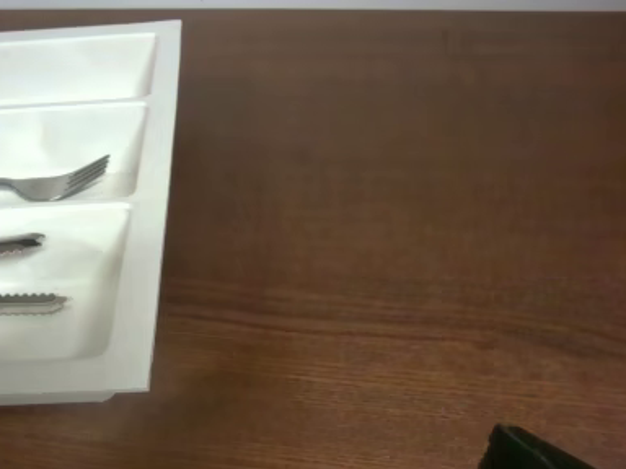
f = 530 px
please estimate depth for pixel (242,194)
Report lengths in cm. Seen from the camera, pixel (242,194) lies at a depth of 34.9 cm.
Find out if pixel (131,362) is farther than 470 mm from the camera no
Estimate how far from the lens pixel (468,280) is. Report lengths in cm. Along the camera's viewing axis, pixel (468,280) is 30.8 cm out.
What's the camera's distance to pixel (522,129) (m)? The distance between the lens and pixel (522,129) is 0.422 m.
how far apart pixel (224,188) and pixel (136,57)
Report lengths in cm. Pixel (136,57) lies at a distance from pixel (224,188) of about 15.3 cm.
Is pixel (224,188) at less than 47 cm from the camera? yes
